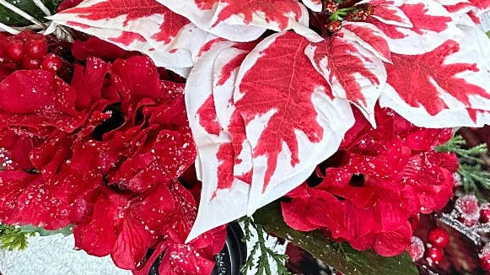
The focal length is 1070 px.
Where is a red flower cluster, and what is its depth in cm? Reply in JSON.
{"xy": [90, 152], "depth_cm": 51.5}
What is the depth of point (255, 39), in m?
0.526
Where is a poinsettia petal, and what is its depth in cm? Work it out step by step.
Position in the image: (218, 139)
Opposite edges: (212, 43), (219, 223)
Size in the image = √((219 - 212)² + (223 - 43)²) = 180 px
Real size ≈ 8.5 cm
Depth = focal length · real size / size in the image = 1070 · 8.5 / 180 = 50.5 cm
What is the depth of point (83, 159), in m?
0.513
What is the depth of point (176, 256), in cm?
55.4
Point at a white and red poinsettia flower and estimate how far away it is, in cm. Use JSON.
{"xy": [300, 11], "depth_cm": 51.9}
